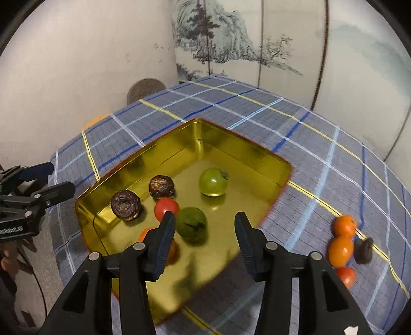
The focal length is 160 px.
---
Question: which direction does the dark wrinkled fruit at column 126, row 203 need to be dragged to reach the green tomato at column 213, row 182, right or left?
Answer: right

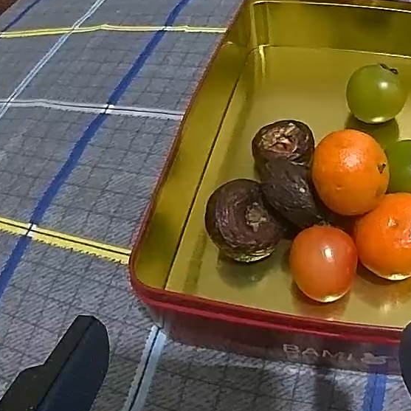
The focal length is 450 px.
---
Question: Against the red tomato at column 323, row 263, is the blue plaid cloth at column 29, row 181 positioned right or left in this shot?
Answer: left

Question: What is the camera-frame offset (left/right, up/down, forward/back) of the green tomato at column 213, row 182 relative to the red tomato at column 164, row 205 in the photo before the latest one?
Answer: right 5.5 cm, up 2.5 cm and forward 1.7 cm

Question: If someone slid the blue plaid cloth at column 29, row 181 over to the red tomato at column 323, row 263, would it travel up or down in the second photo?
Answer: down

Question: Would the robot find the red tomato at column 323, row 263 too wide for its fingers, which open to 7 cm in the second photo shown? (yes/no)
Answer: no

